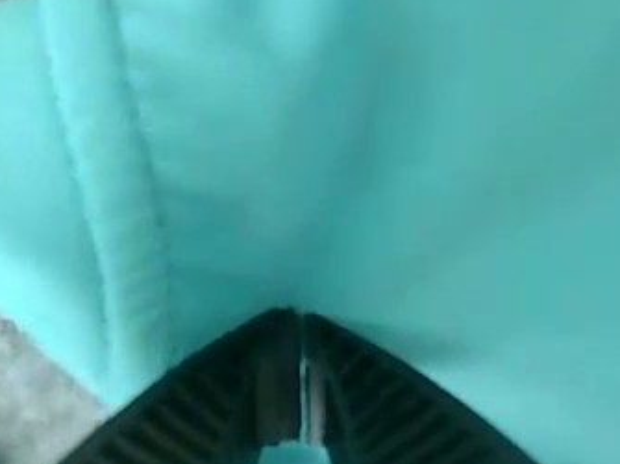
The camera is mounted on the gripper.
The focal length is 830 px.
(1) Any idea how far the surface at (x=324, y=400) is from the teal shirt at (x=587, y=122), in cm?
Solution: 5.3 centimeters
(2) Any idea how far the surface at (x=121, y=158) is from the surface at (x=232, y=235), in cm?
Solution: 1.9 centimeters
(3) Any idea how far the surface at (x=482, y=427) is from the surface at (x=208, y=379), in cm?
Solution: 3.7 centimeters
